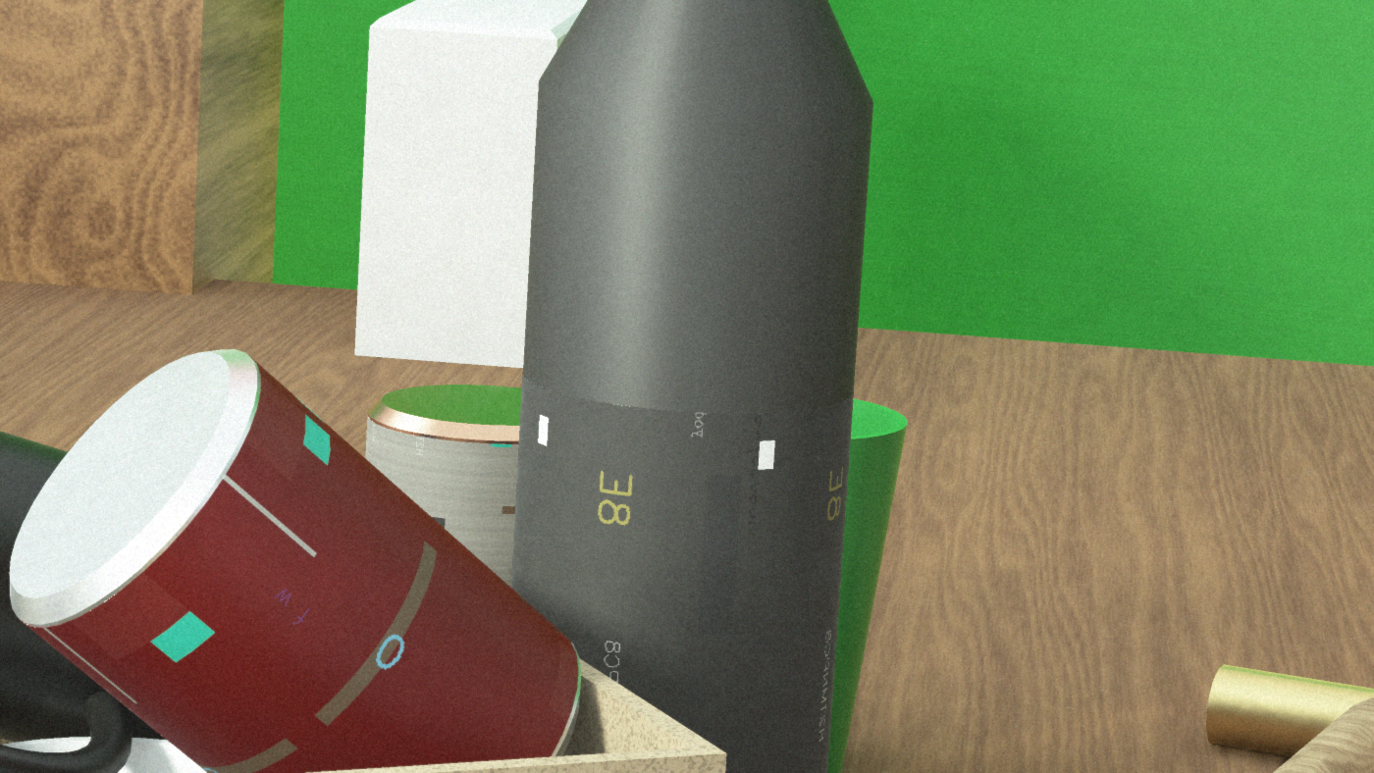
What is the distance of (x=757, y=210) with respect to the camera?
3.304 ft

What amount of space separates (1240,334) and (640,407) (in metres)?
2.23

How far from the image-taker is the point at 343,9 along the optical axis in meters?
3.43

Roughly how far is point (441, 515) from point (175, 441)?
1.258 feet

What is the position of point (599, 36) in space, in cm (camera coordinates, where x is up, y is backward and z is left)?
(9.0, -101.8, 2.2)

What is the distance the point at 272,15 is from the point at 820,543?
1.25 m

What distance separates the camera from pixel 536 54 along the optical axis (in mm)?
1901

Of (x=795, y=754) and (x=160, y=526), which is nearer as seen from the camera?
(x=160, y=526)

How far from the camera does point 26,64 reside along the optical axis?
2067mm

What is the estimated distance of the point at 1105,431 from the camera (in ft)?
6.10

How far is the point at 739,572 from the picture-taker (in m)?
1.02

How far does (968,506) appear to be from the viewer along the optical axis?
1672mm

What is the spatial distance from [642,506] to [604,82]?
0.11m

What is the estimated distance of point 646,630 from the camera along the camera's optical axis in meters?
1.02

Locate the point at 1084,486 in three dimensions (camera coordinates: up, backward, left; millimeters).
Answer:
(-43, -1729, -173)

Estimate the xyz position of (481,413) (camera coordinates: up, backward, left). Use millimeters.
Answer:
(-8, -1231, 64)

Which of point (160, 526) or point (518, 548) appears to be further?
point (518, 548)

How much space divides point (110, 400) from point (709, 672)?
31.73 inches

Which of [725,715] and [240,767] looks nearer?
[240,767]

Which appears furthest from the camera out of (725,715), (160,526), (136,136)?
(136,136)

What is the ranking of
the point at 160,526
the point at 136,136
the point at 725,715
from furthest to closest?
the point at 136,136 → the point at 725,715 → the point at 160,526

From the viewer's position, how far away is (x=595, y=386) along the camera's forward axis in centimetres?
102.0

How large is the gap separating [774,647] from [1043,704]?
341 mm
